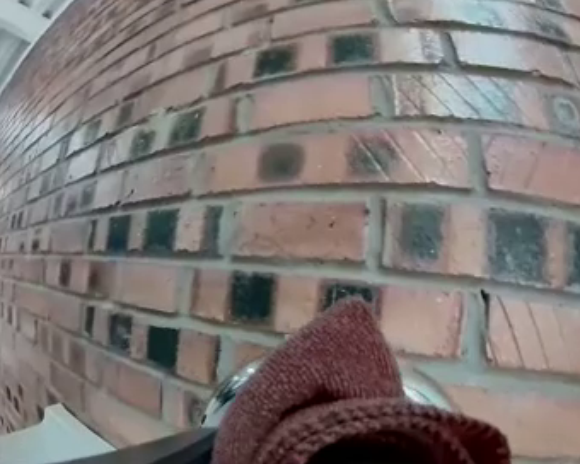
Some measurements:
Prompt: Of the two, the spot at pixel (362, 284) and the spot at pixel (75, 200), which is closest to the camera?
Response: the spot at pixel (362, 284)

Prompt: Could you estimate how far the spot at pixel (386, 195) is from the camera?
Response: 193 millimetres

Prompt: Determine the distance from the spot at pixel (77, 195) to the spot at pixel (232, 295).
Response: 337 millimetres

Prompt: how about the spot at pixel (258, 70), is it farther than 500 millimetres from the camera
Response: nope

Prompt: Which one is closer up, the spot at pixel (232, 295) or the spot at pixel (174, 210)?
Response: the spot at pixel (232, 295)

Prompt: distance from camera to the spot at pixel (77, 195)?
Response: 342 millimetres

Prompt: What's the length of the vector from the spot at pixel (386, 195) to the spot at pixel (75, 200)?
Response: 435 millimetres

